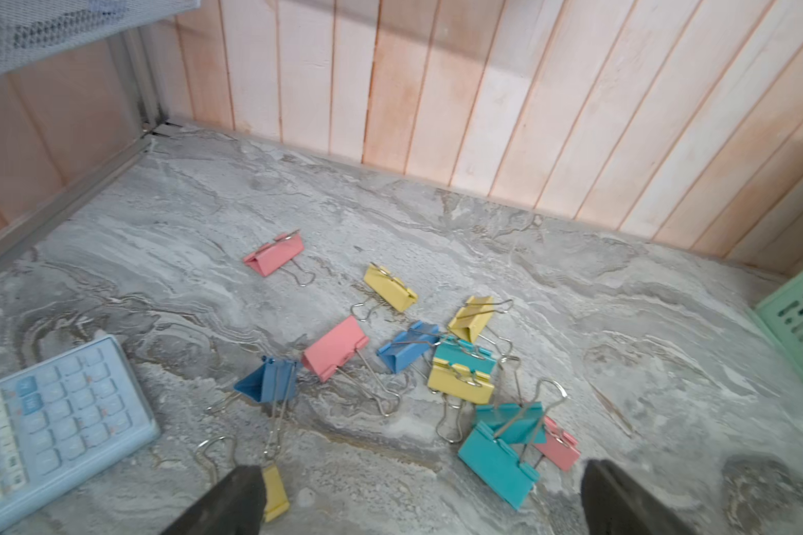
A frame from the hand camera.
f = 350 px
**how far to the yellow clip at 450,379 from the fingertips
Write numbers in words.**
eighteen centimetres

**How far do the arm's fingertips sit from the pink clip at 344,340? Write numbers in words.**
nineteen centimetres

**how far left-right is the calculator relative to the hand
Write numbers in words.**
twenty-one centimetres to the left

**How much more must the gripper move forward for its fingers to be level with the calculator? Write numbers in words.**
seven centimetres

